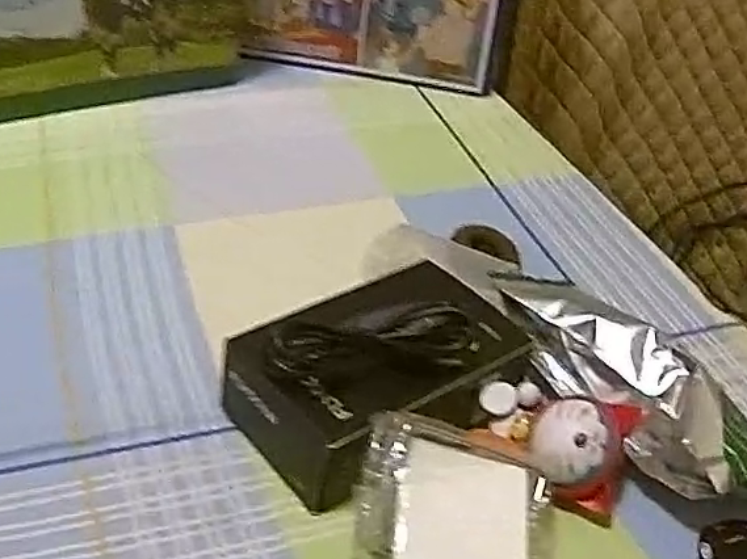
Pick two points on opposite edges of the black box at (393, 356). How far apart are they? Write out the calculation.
Actual size ~ 13.4 cm
Edges: (252, 440), (486, 302)
Size in pixels = sqrt((486 - 252)**2 + (440 - 302)**2) = 272 px
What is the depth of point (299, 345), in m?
0.428
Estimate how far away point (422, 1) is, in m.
0.734
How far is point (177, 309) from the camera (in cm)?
52.3
